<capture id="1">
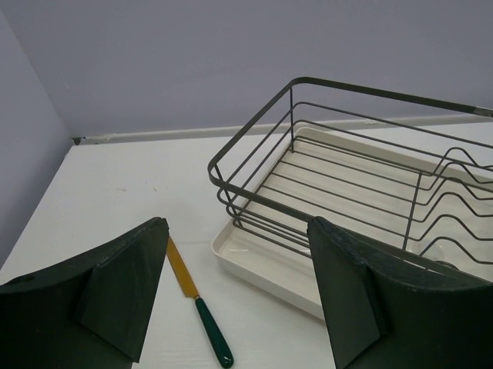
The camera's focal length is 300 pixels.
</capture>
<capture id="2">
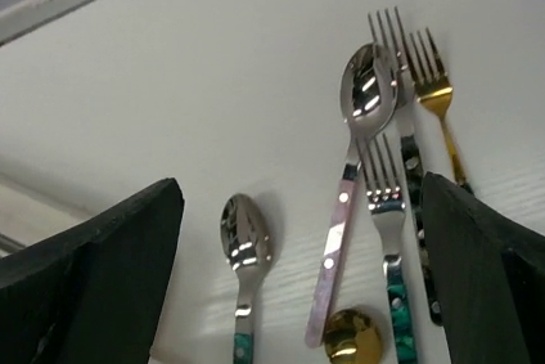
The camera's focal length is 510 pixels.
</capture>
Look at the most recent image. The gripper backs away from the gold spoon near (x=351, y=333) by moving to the left.
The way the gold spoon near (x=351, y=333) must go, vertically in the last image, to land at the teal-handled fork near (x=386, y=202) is up.
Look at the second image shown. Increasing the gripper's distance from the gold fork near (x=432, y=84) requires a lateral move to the left.
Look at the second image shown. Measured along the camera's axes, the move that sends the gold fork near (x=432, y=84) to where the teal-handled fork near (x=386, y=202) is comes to 32 mm left, 79 mm down and 6 mm back.
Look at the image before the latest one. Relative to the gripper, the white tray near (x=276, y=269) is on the right.
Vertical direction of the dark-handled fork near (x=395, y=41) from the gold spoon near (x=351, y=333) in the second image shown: up
